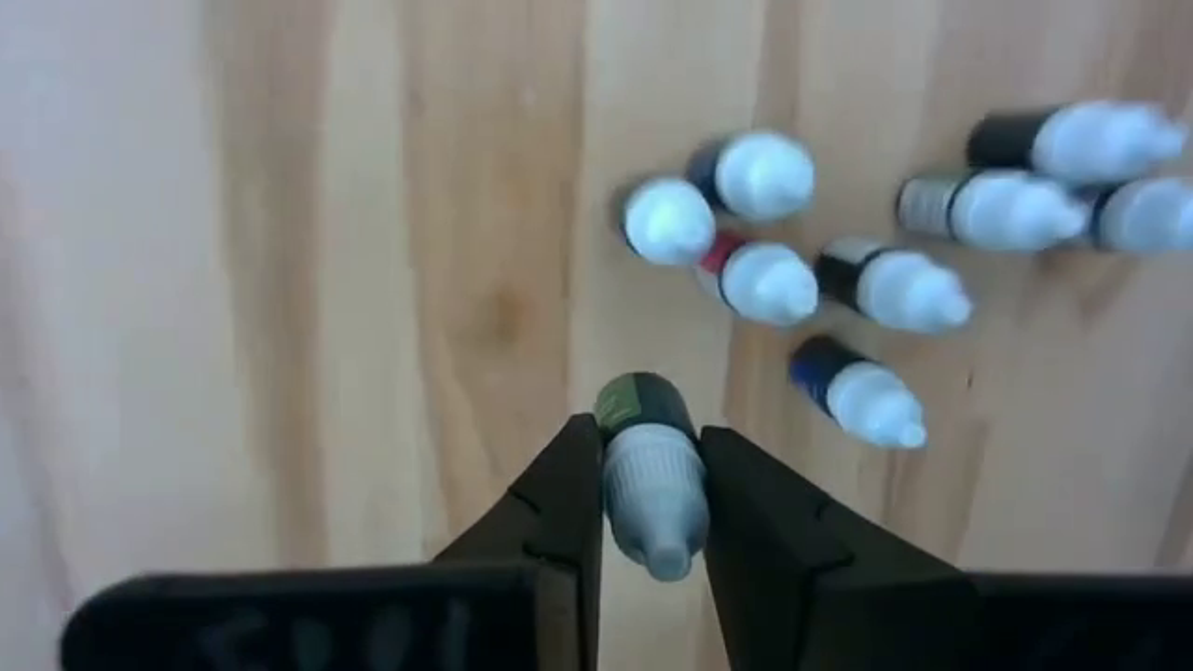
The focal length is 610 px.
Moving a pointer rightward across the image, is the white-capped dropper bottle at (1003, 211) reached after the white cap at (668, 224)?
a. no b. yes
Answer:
b
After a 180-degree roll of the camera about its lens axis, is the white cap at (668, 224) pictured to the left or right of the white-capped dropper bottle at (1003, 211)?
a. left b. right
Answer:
b
